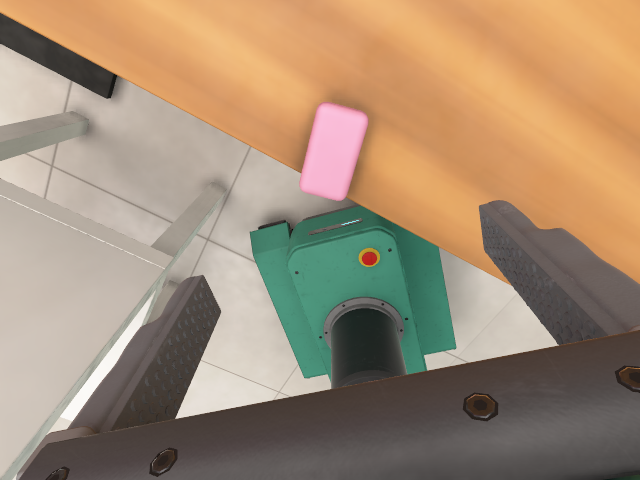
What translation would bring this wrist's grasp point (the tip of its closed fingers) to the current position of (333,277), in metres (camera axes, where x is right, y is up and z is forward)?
(0.023, -0.077, 0.718)

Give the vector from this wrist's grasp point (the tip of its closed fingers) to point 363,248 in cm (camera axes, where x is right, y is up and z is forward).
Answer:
(8.8, -1.0, 68.3)

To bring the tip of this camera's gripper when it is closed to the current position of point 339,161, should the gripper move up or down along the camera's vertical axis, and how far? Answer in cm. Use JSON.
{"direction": "up", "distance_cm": 5.1}

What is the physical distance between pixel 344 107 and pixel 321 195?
0.157ft

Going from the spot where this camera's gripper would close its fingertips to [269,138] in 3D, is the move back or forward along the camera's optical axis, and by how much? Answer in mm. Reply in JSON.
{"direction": "forward", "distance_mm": 59}

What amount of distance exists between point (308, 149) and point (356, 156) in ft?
0.085

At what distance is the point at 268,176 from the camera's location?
1015mm

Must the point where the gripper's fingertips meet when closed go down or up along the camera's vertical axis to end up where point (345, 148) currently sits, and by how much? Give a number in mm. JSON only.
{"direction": "up", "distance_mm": 57}

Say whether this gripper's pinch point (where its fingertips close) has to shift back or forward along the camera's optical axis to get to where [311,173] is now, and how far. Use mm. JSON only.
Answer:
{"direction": "forward", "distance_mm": 52}

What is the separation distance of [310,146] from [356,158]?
25 millimetres

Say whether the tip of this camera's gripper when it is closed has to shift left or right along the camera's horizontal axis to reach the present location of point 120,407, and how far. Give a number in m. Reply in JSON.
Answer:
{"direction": "left", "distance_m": 0.059}

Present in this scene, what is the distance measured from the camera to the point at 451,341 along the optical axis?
1078mm

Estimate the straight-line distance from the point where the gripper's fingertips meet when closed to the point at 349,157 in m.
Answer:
0.072

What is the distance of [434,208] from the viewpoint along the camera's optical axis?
0.742 feet

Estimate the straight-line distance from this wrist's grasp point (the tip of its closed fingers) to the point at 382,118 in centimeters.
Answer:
9.5

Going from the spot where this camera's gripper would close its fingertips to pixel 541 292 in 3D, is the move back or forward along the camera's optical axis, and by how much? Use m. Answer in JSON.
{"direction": "back", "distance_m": 0.052}

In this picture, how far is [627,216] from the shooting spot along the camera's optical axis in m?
0.225

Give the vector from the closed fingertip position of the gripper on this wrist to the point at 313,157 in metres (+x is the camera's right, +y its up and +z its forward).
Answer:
(-0.011, 0.053, 0.049)

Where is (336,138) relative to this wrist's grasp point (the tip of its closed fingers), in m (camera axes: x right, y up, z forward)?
(0.001, 0.062, 0.044)

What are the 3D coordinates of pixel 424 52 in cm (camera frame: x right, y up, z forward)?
(5.3, 9.4, 19.0)
